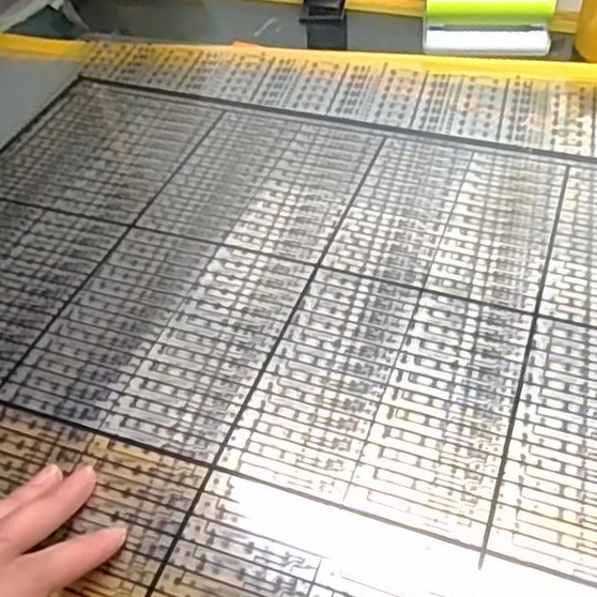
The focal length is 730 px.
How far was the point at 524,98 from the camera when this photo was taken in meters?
0.520

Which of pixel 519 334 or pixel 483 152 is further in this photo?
pixel 483 152

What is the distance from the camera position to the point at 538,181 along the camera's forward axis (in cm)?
45.6

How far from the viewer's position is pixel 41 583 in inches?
10.58

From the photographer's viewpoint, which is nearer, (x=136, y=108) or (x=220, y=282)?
(x=220, y=282)

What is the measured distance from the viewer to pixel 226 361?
0.371 meters

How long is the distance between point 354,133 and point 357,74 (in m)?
0.078

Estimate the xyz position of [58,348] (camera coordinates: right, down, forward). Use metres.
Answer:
(-0.126, 0.026, 0.389)

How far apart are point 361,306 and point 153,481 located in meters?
0.140

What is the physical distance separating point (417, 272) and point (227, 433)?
0.469ft

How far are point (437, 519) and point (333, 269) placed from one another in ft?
0.524

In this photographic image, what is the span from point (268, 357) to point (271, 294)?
0.145 ft

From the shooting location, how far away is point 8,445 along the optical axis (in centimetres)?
35.1

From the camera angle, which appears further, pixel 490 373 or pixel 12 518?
pixel 490 373

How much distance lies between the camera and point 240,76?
22.58 inches

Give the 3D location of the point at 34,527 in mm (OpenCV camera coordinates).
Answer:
(-105, 92, 296)

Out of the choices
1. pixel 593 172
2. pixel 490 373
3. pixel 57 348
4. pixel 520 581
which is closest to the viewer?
pixel 520 581

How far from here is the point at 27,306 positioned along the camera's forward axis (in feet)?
1.348

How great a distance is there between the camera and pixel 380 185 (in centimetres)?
46.4

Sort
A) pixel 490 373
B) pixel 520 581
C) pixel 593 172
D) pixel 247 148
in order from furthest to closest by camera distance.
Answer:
pixel 247 148
pixel 593 172
pixel 490 373
pixel 520 581

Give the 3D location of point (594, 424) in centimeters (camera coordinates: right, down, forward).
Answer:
(13.6, 5.8, 32.9)

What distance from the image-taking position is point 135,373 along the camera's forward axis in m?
0.371

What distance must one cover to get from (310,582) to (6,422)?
171 millimetres
